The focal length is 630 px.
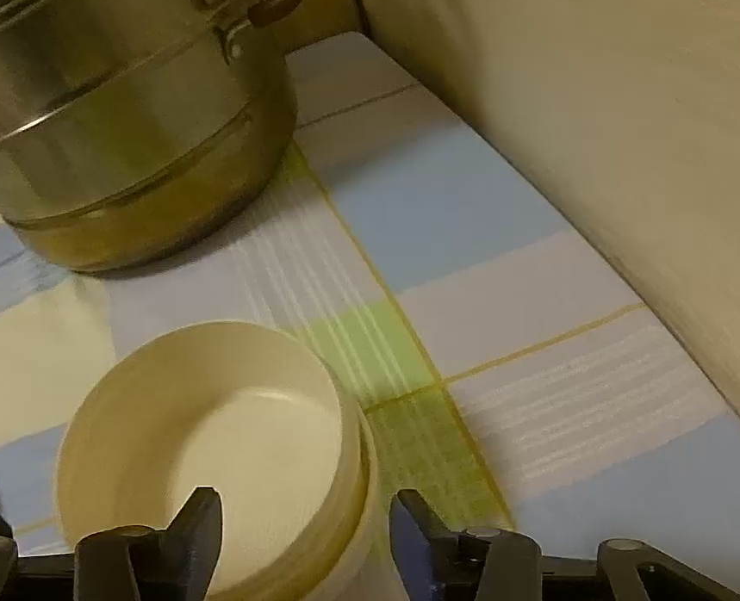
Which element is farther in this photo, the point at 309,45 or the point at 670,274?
the point at 309,45

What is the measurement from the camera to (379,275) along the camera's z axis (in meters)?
0.39

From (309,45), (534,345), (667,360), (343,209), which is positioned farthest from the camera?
(309,45)

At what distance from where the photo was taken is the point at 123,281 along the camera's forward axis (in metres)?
0.45

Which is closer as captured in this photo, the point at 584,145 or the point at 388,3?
the point at 584,145

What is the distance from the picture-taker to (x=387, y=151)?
0.48 meters

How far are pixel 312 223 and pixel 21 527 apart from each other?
0.901 feet

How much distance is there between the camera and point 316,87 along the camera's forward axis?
1.885 feet

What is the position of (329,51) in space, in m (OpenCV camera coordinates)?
(-0.037, -0.255, 0.622)

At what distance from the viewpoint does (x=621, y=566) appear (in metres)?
0.08

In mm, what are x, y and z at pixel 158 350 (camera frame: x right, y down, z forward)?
(-85, 20, 250)

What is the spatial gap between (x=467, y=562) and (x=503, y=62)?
1.193ft

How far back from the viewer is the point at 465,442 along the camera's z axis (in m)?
0.30

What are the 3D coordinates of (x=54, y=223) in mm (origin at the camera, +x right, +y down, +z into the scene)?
(-213, -56, 400)

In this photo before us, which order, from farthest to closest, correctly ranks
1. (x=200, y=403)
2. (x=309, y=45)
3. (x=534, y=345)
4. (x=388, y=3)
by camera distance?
1. (x=309, y=45)
2. (x=388, y=3)
3. (x=534, y=345)
4. (x=200, y=403)

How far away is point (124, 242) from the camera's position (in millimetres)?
414

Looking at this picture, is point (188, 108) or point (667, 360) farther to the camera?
point (188, 108)

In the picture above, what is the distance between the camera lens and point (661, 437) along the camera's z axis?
274 mm

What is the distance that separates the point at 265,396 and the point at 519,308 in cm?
15.2

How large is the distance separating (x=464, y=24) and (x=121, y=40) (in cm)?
23.2

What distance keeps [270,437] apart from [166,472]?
51 millimetres

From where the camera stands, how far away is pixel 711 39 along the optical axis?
0.20 m

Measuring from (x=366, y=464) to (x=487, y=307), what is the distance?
0.15 metres
